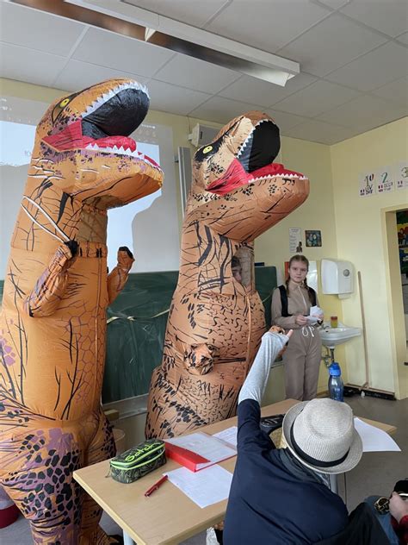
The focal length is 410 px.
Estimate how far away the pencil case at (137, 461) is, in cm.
137.0
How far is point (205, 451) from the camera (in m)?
1.508
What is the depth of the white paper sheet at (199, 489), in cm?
131.8
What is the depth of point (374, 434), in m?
1.645
